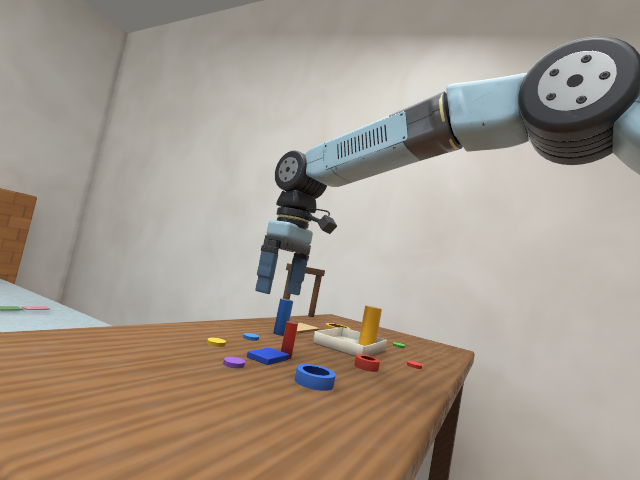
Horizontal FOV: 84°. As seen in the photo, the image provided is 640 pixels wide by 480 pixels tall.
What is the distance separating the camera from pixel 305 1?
215.8 cm

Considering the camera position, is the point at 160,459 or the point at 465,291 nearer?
the point at 160,459

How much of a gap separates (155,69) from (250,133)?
123.0cm

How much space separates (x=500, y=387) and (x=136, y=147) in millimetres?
2815

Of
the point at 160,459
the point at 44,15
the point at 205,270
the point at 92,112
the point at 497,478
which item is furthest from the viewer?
the point at 92,112

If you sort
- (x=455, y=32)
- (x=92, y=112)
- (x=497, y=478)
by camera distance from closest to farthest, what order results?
(x=497, y=478), (x=455, y=32), (x=92, y=112)

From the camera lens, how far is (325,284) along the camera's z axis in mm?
1789

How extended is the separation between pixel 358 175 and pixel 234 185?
1686 mm

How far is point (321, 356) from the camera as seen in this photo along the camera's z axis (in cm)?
76.9

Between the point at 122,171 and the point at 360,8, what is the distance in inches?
81.59

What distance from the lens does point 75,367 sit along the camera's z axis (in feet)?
1.507

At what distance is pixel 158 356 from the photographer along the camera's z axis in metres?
0.564

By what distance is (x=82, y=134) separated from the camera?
282.6 cm

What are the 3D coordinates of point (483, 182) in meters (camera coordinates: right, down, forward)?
(0.707, -0.249, 1.522)

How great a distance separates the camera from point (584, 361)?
126.8 cm

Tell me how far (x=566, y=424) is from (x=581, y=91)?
1347mm

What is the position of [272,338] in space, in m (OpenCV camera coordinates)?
(-0.115, 0.238, 0.851)

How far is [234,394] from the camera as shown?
0.473 metres

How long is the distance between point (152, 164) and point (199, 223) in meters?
0.713

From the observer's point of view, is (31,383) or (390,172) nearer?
(31,383)

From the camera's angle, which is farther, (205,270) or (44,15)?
(44,15)

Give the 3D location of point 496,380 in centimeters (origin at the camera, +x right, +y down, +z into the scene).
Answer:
(69.3, 55.2, 138.3)

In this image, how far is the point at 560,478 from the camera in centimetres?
124.7
